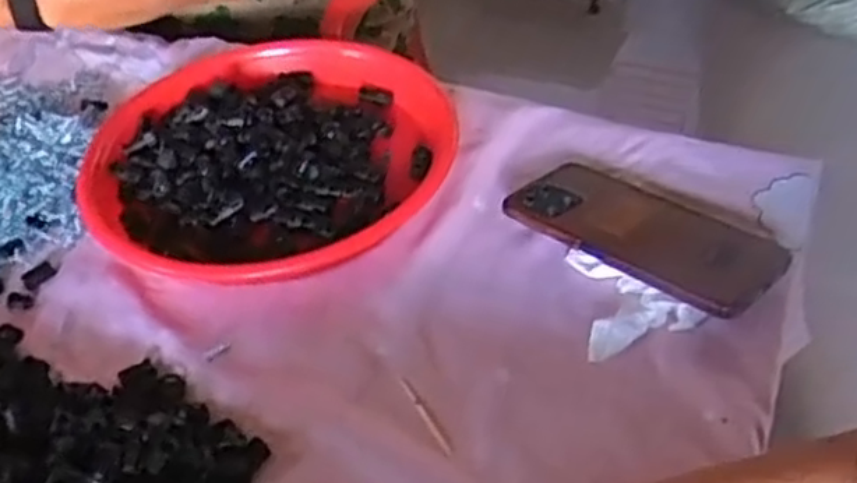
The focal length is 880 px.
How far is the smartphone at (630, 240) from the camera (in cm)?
53.7
